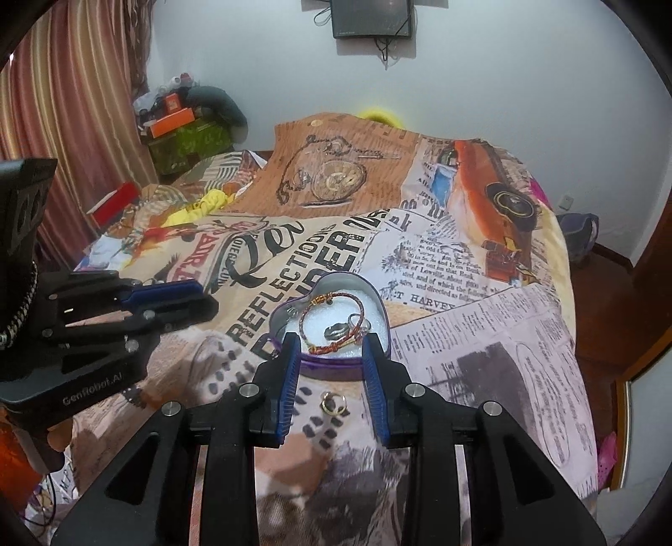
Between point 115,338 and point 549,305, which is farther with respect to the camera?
point 549,305

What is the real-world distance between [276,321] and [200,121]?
1.612m

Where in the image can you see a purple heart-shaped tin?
[384, 311]

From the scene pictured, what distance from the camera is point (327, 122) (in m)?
0.622

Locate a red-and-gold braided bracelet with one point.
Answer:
[332, 349]

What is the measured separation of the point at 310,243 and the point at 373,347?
227 mm

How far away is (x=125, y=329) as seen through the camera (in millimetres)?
96

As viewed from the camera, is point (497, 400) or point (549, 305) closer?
point (497, 400)

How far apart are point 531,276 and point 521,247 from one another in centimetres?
21.7

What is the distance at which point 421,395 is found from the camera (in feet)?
0.246

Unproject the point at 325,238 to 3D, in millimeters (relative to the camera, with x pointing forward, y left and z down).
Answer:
(320, 3, -48)

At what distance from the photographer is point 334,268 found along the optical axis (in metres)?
0.294

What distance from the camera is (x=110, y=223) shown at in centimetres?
77.9

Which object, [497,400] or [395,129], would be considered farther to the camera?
[395,129]

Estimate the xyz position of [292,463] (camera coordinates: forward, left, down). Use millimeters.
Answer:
(143, 24, 126)

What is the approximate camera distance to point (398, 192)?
46.4 cm

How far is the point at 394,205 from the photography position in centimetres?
44.8

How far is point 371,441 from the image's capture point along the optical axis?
0.157m

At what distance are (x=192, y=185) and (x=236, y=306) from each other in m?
0.955

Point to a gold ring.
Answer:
(332, 405)
